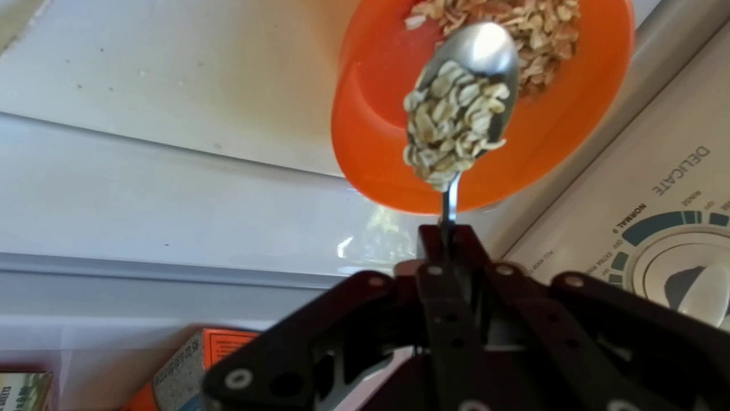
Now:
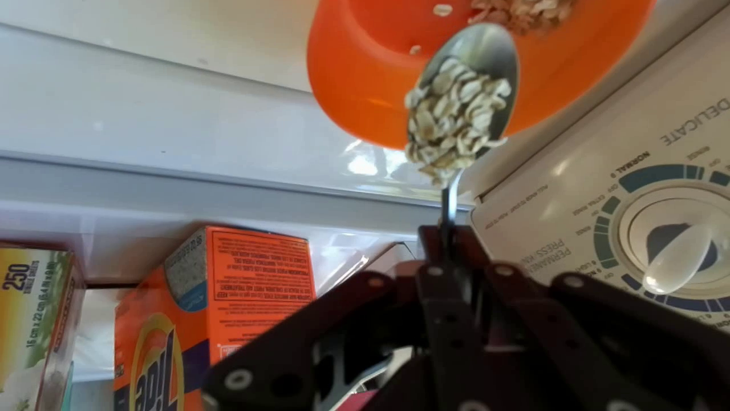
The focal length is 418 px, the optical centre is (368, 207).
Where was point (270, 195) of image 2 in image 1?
[269, 293]
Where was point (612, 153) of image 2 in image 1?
[609, 210]
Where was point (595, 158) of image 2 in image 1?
[593, 217]
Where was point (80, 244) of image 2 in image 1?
[58, 363]
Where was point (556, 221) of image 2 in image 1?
hidden
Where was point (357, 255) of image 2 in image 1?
hidden
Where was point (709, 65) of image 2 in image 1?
[679, 121]
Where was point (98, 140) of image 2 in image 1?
[100, 235]
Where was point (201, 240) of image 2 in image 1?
[197, 345]
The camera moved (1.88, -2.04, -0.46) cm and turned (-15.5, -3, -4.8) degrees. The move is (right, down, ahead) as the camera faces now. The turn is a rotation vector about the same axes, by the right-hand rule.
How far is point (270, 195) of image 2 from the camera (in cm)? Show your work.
Same point in image 1: (269, 293)
Lens distortion: small
Without the rotation = (269, 293) rotated by (15.5, 3, 4.8) degrees = (291, 171)
Parallax in y = 171 − 195 = -24 px
Pixels from centre = 171 − 207 = -36 px
Depth = (focal length × move down − pixels from centre × move ahead) / parallax = (418 × (-2.04) − (-36) × (-0.46)) / (-24) = (-852.72 − 16.56) / (-24) = -869.28 / (-24) = 36.2 cm
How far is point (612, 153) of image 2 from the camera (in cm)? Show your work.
Same point in image 1: (609, 210)
Lens distortion: small
Without the rotation = (609, 210) rotated by (15.5, 3, 4.8) degrees = (651, 115)
Parallax in x = 651 − 612 = 39 px
Pixels from centre = 651 − 368 = 283 px
Depth = (focal length × move right − pixels from centre × move ahead) / parallax = (418 × 1.88 − 283 × (-0.46)) / 39 = (785.84 − (-130.18)) / 39 = 916.02 / 39 = 23.5 cm
